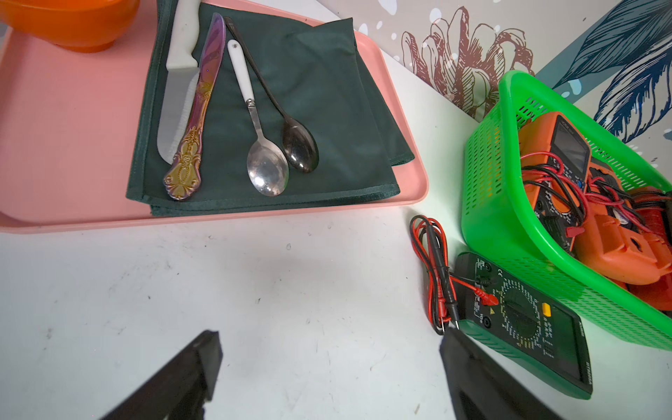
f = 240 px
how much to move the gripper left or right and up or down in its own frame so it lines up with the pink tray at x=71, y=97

left by 211 millimeters, up by 75 millimeters

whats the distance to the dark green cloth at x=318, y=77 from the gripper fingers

about 279 millimeters

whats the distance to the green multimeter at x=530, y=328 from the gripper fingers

about 262 millimeters

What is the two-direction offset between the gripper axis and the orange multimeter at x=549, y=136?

right by 249 millimeters, up by 32 millimeters

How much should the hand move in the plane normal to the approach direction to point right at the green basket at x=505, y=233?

right by 173 millimeters, down by 42 millimeters

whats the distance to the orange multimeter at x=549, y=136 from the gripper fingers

about 328 millimeters

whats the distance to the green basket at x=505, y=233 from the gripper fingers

about 224 millimeters

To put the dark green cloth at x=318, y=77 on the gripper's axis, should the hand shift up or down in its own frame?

up

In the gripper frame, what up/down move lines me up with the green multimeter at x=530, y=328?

down by 128 millimeters

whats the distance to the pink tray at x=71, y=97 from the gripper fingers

about 267 millimeters

